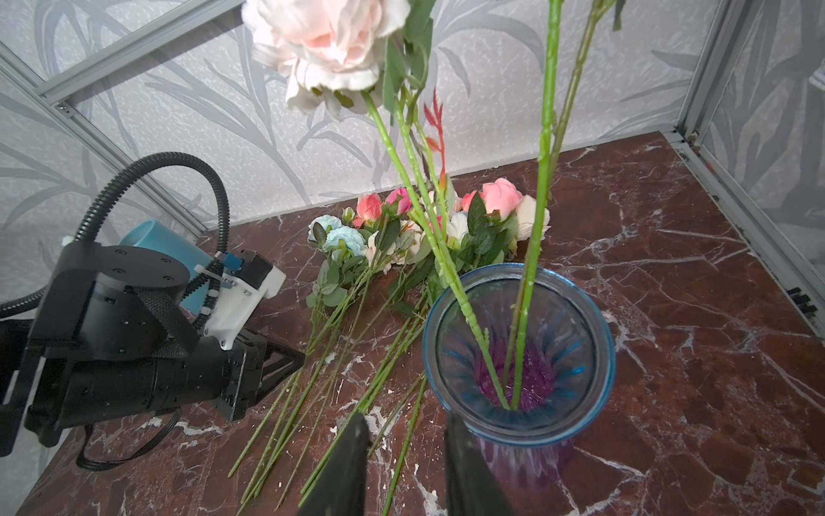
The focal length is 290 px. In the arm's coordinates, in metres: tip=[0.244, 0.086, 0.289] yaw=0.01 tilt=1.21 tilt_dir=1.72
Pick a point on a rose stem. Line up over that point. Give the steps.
Rose stem: pixel (414, 413)
Where the gripper would land: (493, 496)
Gap right in the image ≈ -0.083 m
Gap up in the image ≈ 0.082 m
Image right, in the arm's axes = (cos(yaw), sin(yaw)) = (cos(0.01), sin(0.01)) = (1.000, 0.010)
Image up, in the arm's axes = (-sin(yaw), cos(yaw)) = (-0.010, 1.000)
Move = gap right × image right + gap up × image up = -0.083 × (1.000, 0.010) + 0.082 × (-0.010, 1.000) = (-0.084, 0.081) m
Goal = tip + move = (0.244, 0.086) + (-0.084, 0.081) = (0.160, 0.167) m
Length of the move = √((-0.084)² + 0.081²) = 0.117 m
Lined up already (within 0.02 m)? 0.117 ≥ 0.02, so no
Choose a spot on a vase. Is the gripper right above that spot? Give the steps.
Vase: pixel (568, 362)
Where the gripper would land: (493, 496)
Gap right in the image ≈ 0.073 m
Gap up in the image ≈ 0.045 m
Image right, in the arm's axes = (cos(yaw), sin(yaw)) = (cos(0.01), sin(0.01)) = (1.000, 0.010)
Image up, in the arm's axes = (-sin(yaw), cos(yaw)) = (-0.010, 1.000)
Move = gap right × image right + gap up × image up = 0.073 × (1.000, 0.010) + 0.045 × (-0.010, 1.000) = (0.073, 0.046) m
Goal = tip + move = (0.244, 0.086) + (0.073, 0.046) = (0.317, 0.132) m
Length of the move = √(0.073² + 0.046²) = 0.086 m
Lined up (within 0.02 m)? 0.086 ≥ 0.02, so no
